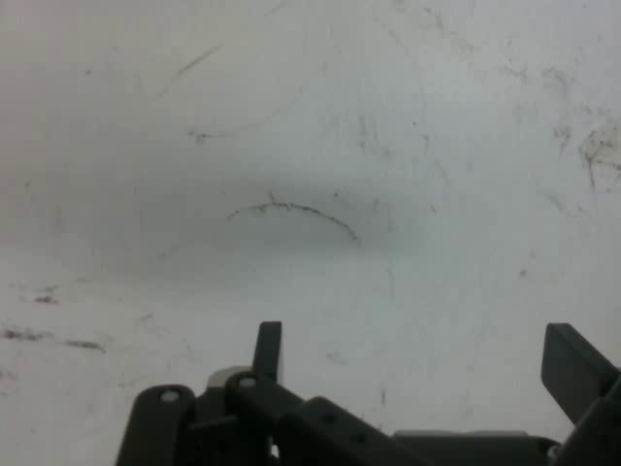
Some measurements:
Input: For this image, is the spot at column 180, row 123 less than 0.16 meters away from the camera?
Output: no
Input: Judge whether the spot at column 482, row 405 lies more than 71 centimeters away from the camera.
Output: no
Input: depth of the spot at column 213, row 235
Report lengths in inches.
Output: around 11.6 inches
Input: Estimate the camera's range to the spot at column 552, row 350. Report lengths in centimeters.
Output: around 16.6 centimeters
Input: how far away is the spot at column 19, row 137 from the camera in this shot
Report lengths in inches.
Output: around 11.4 inches
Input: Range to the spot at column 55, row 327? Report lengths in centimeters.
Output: around 28.4 centimeters
